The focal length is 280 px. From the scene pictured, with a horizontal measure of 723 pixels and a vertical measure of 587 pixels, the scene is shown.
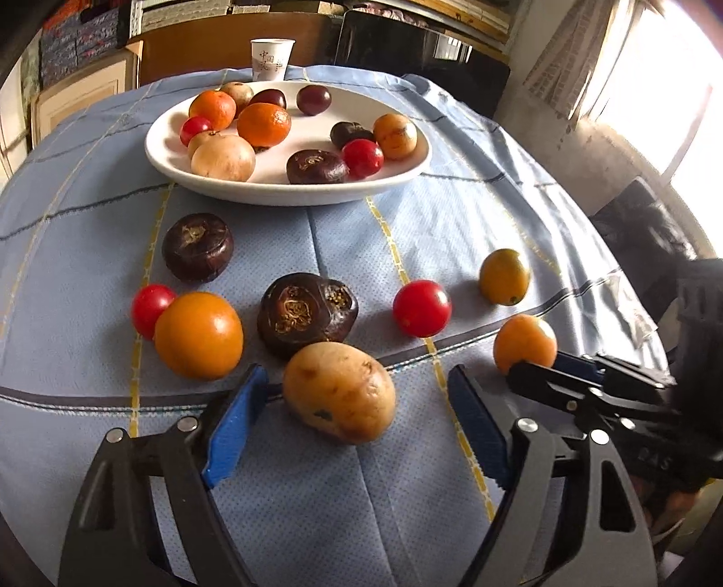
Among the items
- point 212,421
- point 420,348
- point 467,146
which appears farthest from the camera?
point 467,146

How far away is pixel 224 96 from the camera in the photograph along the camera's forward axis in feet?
0.617

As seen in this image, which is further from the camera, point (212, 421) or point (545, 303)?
point (545, 303)

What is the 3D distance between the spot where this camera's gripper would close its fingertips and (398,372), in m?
0.022

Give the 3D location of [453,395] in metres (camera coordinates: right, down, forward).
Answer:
(0.039, 0.040, 0.105)

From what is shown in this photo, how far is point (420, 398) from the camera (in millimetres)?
131

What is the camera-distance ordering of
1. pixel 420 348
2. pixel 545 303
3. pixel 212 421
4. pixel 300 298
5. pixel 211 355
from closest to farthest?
pixel 212 421 < pixel 211 355 < pixel 300 298 < pixel 420 348 < pixel 545 303

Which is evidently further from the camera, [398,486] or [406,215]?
[406,215]

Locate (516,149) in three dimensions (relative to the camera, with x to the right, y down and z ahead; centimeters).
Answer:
(26.7, -24.9, 36.3)

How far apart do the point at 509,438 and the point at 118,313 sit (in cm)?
18.7

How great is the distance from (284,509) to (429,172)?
11.61 inches

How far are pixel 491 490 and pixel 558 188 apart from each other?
42.5cm

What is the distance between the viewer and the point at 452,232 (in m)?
0.211

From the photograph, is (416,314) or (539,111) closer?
(416,314)

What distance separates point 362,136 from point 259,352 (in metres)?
0.193

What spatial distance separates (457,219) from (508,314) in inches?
3.72

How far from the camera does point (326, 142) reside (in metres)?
0.237

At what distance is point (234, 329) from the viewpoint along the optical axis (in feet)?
0.341

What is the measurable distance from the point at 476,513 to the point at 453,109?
0.607 meters

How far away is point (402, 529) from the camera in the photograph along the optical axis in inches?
3.53

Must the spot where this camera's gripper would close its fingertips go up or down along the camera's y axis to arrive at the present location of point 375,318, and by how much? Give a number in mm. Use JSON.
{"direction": "up", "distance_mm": 23}

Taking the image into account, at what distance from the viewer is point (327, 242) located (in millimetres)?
171

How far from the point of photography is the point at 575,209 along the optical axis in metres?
0.309

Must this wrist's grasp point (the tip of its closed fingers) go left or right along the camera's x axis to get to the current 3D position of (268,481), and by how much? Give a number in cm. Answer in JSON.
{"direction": "left", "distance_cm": 3.7}

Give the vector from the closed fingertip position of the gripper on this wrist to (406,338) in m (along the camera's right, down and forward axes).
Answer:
(0.027, -0.012, 0.018)

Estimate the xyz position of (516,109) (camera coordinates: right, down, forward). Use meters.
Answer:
(0.913, -1.084, 1.130)

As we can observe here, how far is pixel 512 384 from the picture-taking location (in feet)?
0.407
